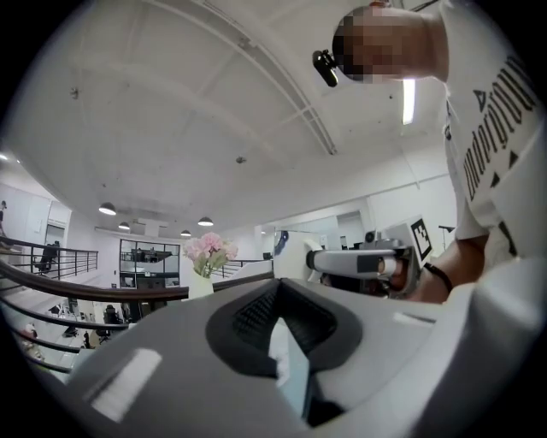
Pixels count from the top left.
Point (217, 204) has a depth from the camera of 5.37 metres.
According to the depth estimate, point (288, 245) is 0.18 metres from the camera.
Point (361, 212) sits 3.84 metres from the camera.
